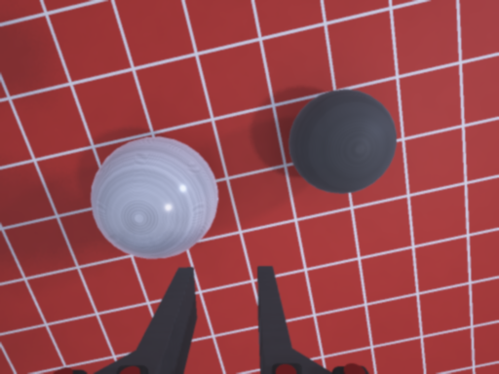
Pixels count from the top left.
(1) How far must the jaws travel forward to reach the level of the spot at pixel (140, 110)? Roughly is fine.
Solution: Approximately 6 cm
(2) For this frame, decide whether the end effector is aligned with the ball located at (154, 198) to within 2.1 cm. True or false?
Solution: False
(3) To aim straight at the ball located at (342, 141), how far up or down in the gripper's own frame should the gripper travel? Roughly is fine.
Solution: Up 6 cm
